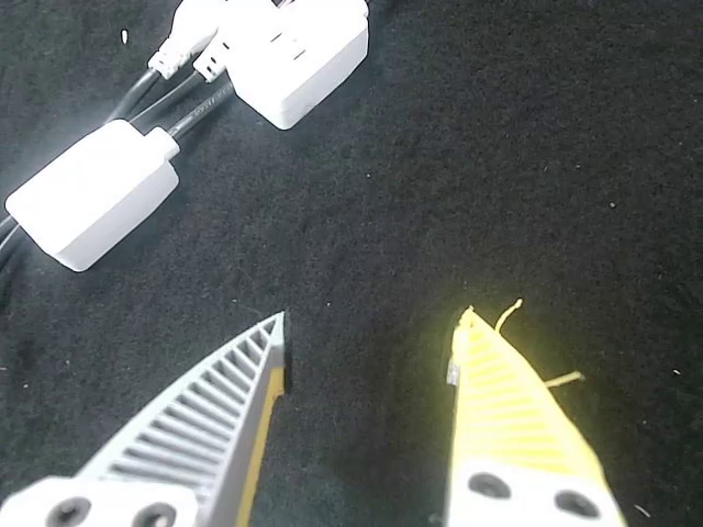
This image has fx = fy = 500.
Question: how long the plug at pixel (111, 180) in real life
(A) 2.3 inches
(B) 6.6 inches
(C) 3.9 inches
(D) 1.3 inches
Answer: A

